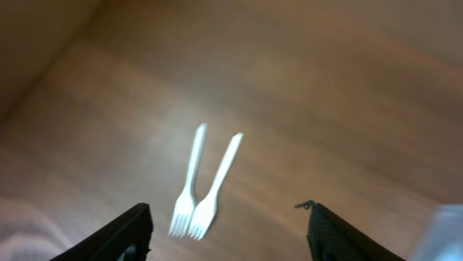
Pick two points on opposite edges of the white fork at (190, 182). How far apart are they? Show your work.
Real size ~ 17.4 cm
Opposite edges: (177, 235), (205, 124)
Size in the image = sqrt((205 - 177)**2 + (235 - 124)**2) = 114 px
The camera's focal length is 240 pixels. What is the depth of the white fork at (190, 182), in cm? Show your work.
Depth = focal length * real size / size in the image = 240 * 17.4 / 114 = 36.6 cm
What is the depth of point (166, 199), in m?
0.359
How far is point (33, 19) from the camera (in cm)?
37.5
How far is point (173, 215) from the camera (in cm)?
35.3
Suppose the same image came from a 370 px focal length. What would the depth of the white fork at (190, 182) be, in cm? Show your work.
Depth = focal length * real size / size in the image = 370 * 17.4 / 114 = 56.5 cm
